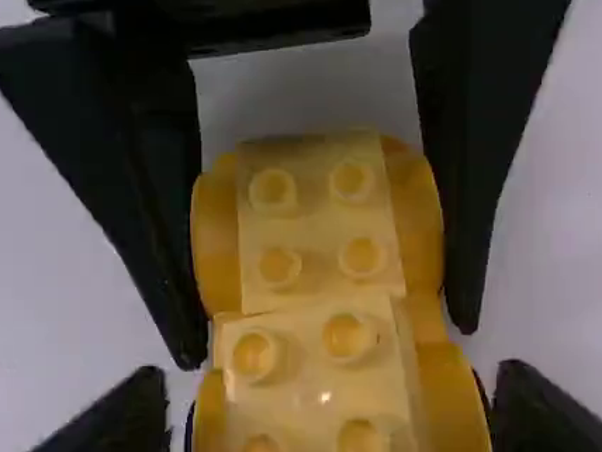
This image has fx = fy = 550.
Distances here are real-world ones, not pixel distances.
The distance from the spot at pixel (402, 304) to the spot at pixel (262, 176) is 0.035m.
In the comparison between the spot at pixel (405, 438) and the spot at pixel (252, 73), the closer to the camera is the spot at pixel (405, 438).
The depth of the spot at pixel (262, 176) is 0.105m.
The spot at pixel (4, 185) appears at a camera distance of 0.175m.
The camera sees the spot at pixel (335, 292) at a depth of 0.102m.
The estimated distance from the spot at pixel (4, 185) to the spot at pixel (96, 33) is 0.102m.
The distance between the lens and the spot at pixel (402, 304) is 0.102m.
The distance from the camera to the spot at pixel (96, 33) is 0.093m.
